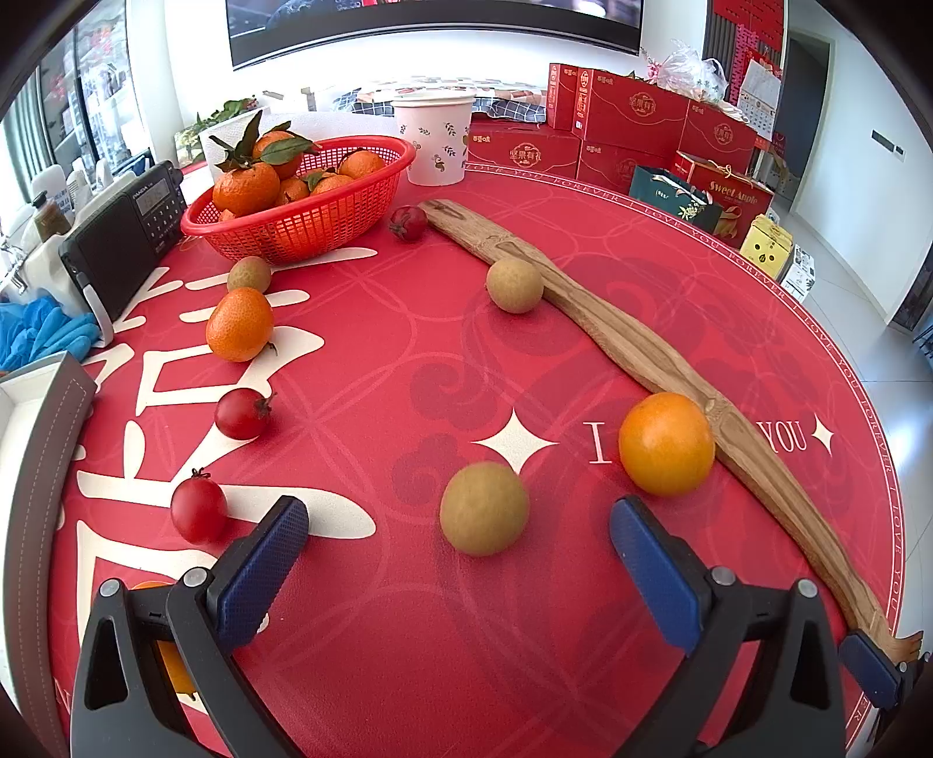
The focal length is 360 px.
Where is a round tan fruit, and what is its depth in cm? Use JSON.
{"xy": [484, 509], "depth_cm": 9.0}
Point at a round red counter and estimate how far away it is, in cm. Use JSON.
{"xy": [409, 630], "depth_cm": 9.1}
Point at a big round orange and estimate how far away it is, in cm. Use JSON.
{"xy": [666, 444], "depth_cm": 9.4}
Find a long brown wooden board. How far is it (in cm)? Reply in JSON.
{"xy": [636, 350], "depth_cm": 14.6}
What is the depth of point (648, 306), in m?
0.178
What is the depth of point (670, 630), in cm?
6.0
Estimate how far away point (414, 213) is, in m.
0.199
